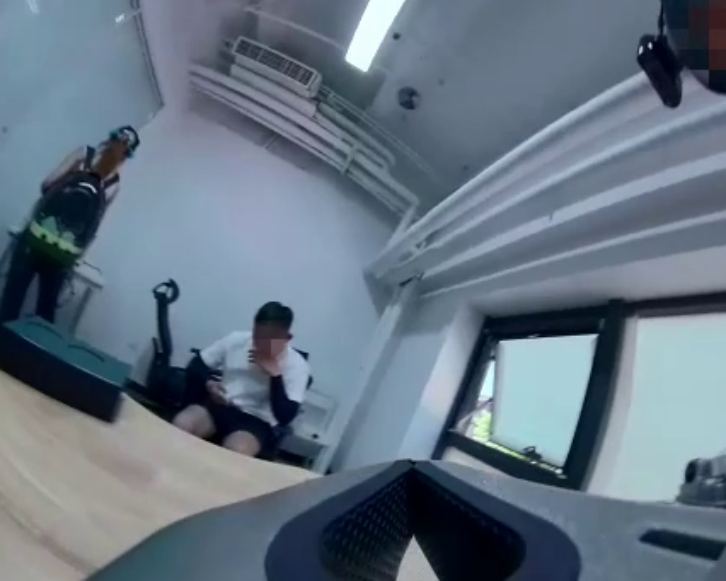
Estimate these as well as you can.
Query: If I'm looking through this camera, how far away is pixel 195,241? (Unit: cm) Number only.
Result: 224.9
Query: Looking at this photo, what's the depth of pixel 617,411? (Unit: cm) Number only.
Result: 66.0
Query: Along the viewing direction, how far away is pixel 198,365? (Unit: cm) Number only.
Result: 119.9
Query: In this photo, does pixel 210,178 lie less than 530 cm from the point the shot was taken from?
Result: yes
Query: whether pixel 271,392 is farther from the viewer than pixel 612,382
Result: yes
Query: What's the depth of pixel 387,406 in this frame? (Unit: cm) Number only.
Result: 180.0
